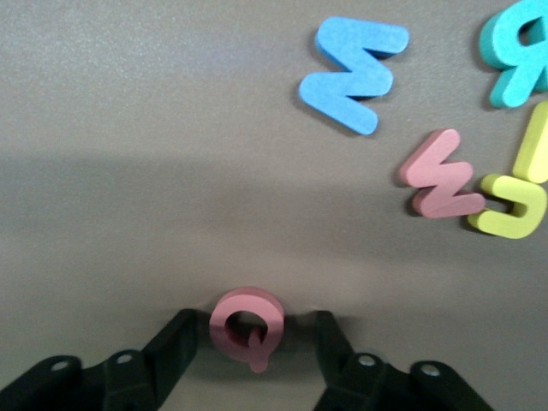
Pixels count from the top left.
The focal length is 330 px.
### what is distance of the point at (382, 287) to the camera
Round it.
14 centimetres

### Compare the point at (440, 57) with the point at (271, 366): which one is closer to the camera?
the point at (440, 57)

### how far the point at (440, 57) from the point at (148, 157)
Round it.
12 centimetres

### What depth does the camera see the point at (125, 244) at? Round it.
14 centimetres

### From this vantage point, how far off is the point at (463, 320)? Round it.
15 centimetres

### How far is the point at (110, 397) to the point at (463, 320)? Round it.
14 centimetres

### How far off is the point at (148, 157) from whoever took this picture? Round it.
13 centimetres

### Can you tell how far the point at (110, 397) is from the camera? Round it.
9 centimetres

